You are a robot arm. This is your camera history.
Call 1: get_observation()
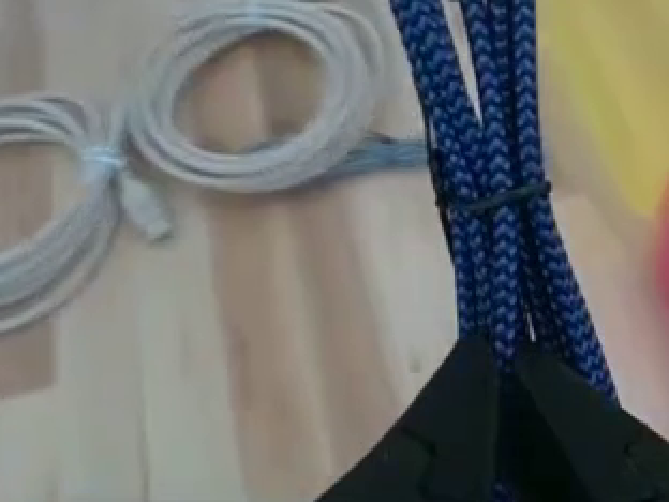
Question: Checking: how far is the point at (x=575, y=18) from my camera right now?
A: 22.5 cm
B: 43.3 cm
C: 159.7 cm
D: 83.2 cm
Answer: B: 43.3 cm

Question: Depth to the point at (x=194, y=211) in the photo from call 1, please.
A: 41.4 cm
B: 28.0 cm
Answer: A: 41.4 cm

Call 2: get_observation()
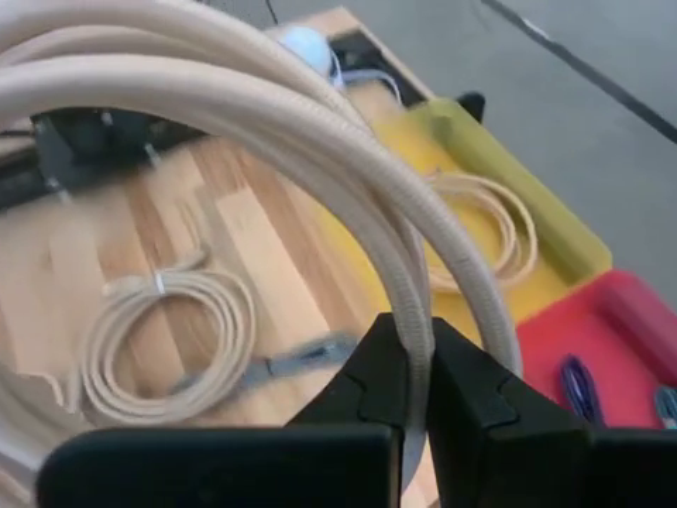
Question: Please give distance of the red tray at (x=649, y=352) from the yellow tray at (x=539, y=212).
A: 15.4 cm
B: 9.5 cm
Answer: A: 15.4 cm

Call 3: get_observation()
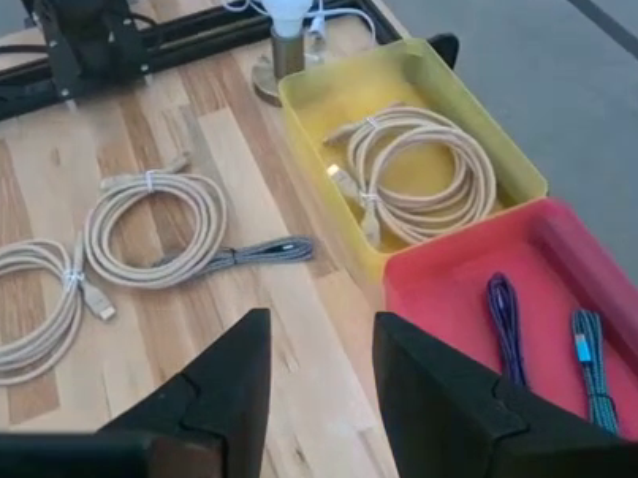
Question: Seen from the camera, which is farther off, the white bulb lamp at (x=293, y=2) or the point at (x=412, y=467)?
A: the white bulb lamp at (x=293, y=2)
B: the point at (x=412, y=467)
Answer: A: the white bulb lamp at (x=293, y=2)

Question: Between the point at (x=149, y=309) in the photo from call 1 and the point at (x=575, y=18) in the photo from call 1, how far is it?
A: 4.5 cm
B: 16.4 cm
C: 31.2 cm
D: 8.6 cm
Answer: C: 31.2 cm

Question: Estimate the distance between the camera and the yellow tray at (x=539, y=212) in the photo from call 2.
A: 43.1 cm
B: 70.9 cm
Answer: A: 43.1 cm

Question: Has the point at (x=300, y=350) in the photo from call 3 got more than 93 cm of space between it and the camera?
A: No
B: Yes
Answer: A: No

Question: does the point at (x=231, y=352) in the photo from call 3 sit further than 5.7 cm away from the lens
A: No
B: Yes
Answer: B: Yes

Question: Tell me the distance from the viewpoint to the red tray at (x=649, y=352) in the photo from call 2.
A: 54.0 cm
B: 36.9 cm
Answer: B: 36.9 cm

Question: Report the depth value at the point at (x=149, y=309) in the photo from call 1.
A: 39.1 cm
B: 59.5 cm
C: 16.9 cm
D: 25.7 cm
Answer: A: 39.1 cm

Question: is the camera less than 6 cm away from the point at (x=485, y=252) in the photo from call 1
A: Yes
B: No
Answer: B: No

